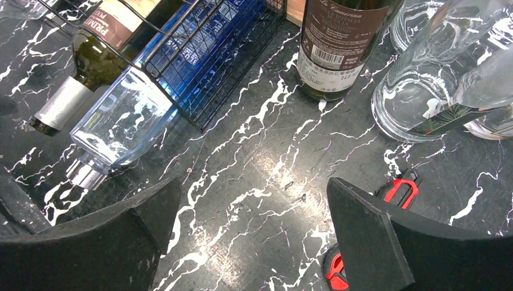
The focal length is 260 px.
Given the location of the wine bottle at (344,23), the move that brings the rack at (198,100) there in camera terms is 0.139m right, 0.031m up and 0.140m back.
Answer: to be horizontally centred in the photo, the cap at (84,177) moves right.
In image terms, the vertical direction the rack at (198,100) must move to reach the cap at (84,177) is down.
